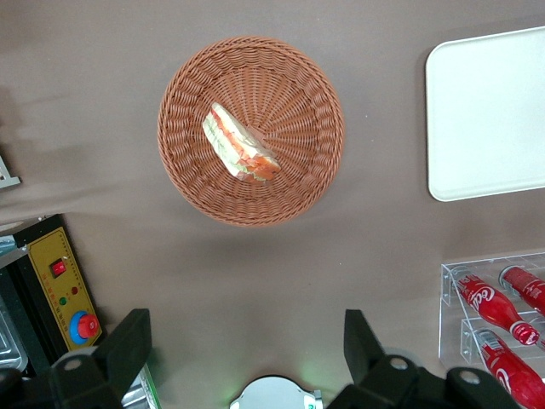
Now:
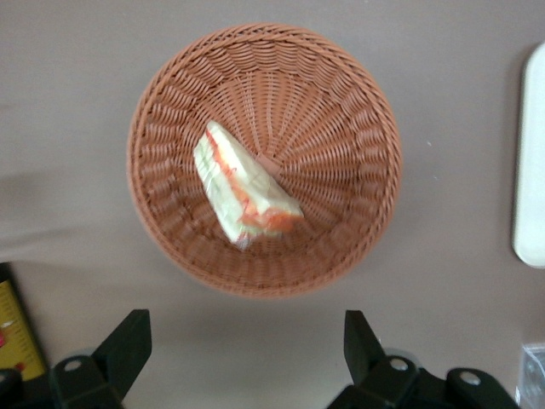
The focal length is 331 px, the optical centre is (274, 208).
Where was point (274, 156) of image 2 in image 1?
[259, 126]
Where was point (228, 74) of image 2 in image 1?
[225, 70]
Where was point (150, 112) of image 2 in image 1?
[173, 96]
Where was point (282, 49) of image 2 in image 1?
[262, 53]
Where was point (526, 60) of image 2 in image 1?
[427, 58]
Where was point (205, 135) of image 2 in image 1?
[210, 113]
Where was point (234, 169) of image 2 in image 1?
[233, 133]
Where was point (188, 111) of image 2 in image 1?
[198, 96]
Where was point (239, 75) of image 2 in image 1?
[233, 70]
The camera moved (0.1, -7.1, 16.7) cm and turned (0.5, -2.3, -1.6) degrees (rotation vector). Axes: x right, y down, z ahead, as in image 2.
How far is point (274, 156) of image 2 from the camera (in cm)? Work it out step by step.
Match in image 1: (259, 126)
Lens distortion: small
Without the rotation = (259, 126) rotated by (-0.5, 2.3, 1.6) degrees = (275, 129)
Parallax in y = 129 - 156 = -27 px
Pixels from centre = 129 - 208 = -79 px
Depth = (focal length * move down - pixels from centre * move ahead) / parallax = (331 * (-7.1) - (-79) * 16.7) / (-27) = (-2350.1 - (-1319.3)) / (-27) = -1030.8 / (-27) = 38.2 cm
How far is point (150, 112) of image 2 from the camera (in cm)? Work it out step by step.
Match in image 1: (173, 96)
Lens distortion: small
Without the rotation = (173, 96) rotated by (-0.5, 2.3, 1.6) degrees = (191, 98)
Parallax in x = 191 - 150 = 41 px
Pixels from centre = 191 - 274 = -83 px
Depth = (focal length * move right - pixels from centre * move ahead) / parallax = (331 * 0.1 - (-83) * 16.7) / 41 = (33.1 - (-1386.1)) / 41 = 1419.2 / 41 = 34.6 cm
